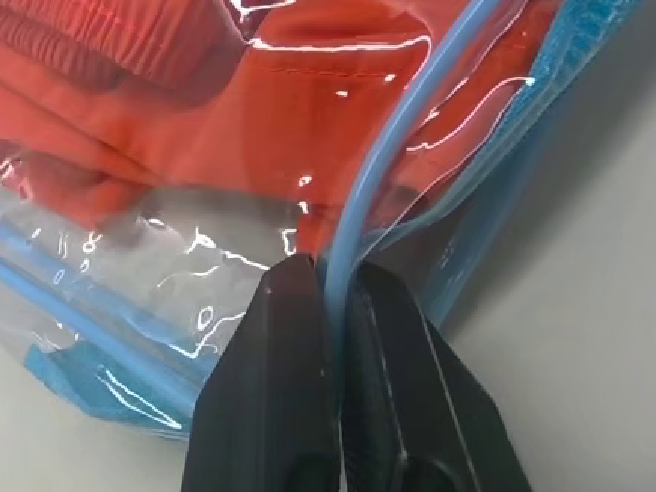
* **the spot at pixel 49,2 ↔ the spot at pixel 451,414 distance (inches):** 5
* **depth to the spot at pixel 190,2 (inches):** 4
* **the spot at pixel 240,44 depth value (inches):** 4
* **distance camera to the spot at pixel 49,2 (inches):** 5
* **the spot at pixel 153,113 depth from viewpoint (inches):** 5
* **depth reading for the spot at pixel 35,150 (inches):** 5
* **distance from camera to the spot at pixel 89,91 (inches):** 5
